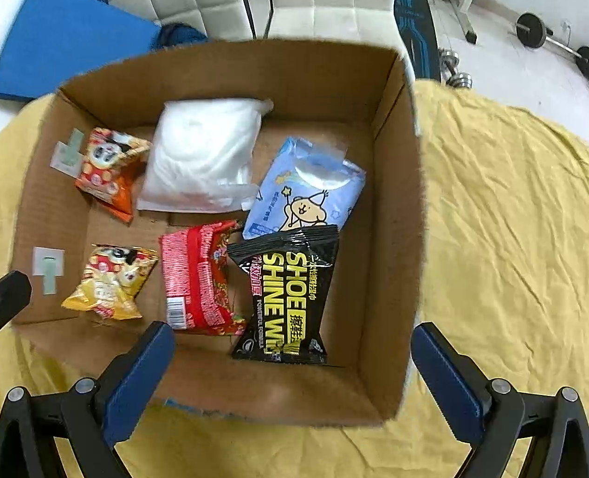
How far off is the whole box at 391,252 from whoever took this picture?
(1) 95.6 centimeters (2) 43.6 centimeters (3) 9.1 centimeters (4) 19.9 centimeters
4
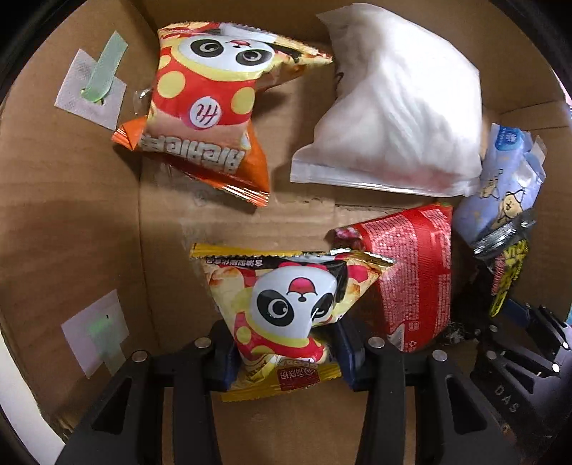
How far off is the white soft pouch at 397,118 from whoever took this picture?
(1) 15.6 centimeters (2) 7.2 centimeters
2
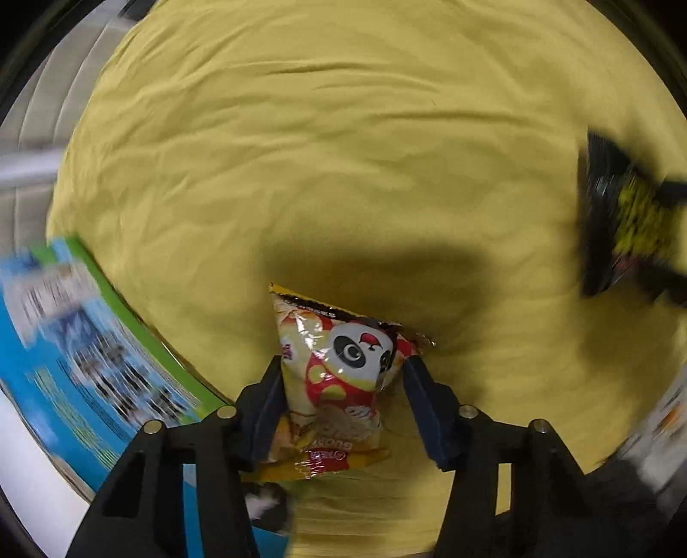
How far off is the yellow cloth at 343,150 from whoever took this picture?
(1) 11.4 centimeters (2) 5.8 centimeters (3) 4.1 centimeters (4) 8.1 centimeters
4
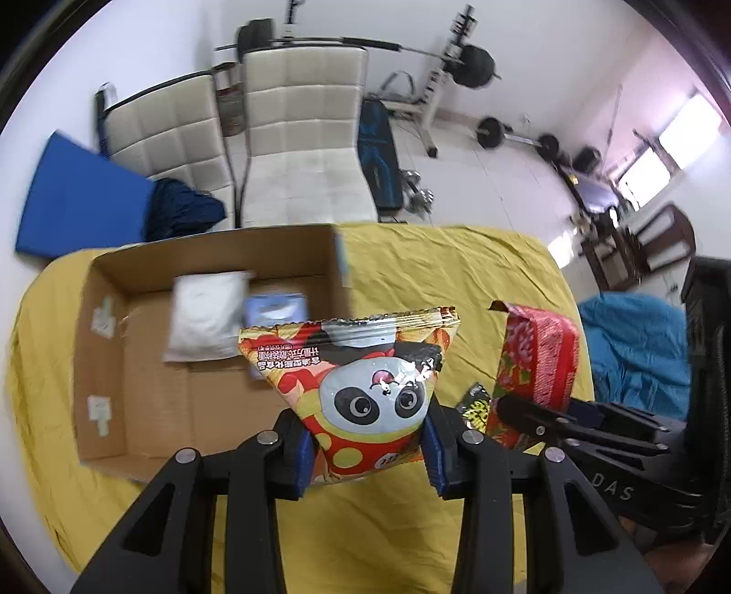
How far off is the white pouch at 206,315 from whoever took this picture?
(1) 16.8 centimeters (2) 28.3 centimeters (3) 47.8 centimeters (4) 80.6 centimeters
2
